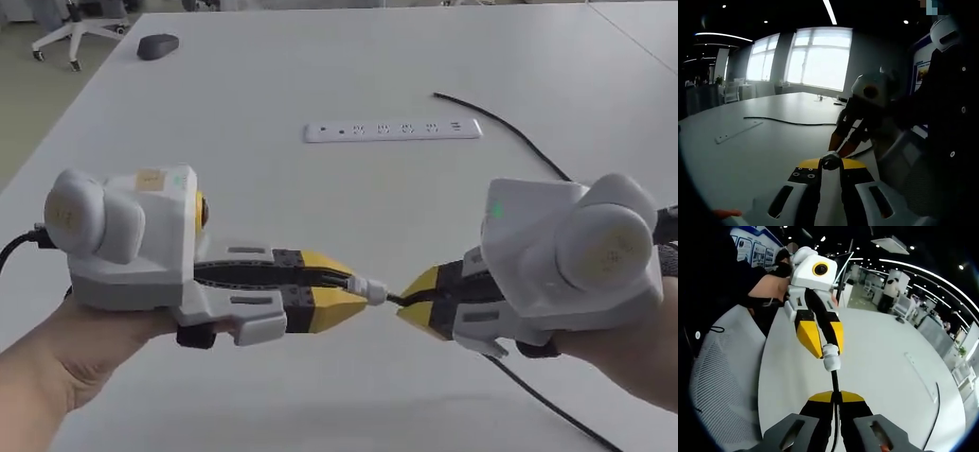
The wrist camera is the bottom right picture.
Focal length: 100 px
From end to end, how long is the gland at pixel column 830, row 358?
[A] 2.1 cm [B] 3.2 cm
B
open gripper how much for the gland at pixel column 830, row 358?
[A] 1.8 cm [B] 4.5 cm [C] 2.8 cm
A
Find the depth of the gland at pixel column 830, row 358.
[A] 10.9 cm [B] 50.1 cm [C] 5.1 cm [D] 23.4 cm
A
